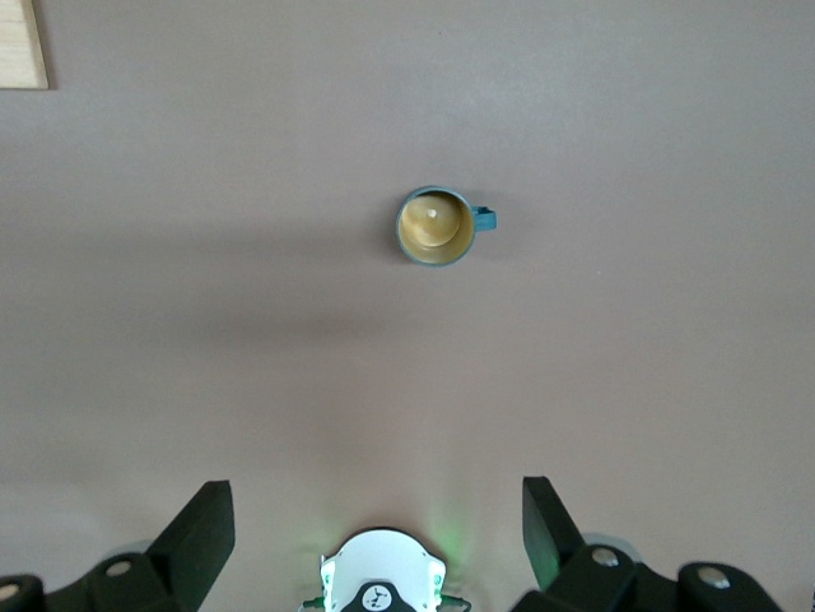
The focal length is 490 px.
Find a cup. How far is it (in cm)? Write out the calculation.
Location: (437, 222)
Endpoints: (423, 264), (460, 194)
Span in the image = √((460 - 423)² + (264 - 194)²) = 79 px
Real span ≈ 8.9 cm
Distance from the camera = focal length · real span / span in the image = 490 · 8.9 / 79 = 55.2 cm
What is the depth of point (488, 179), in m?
0.58
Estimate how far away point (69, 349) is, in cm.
64.6
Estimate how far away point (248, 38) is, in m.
0.54
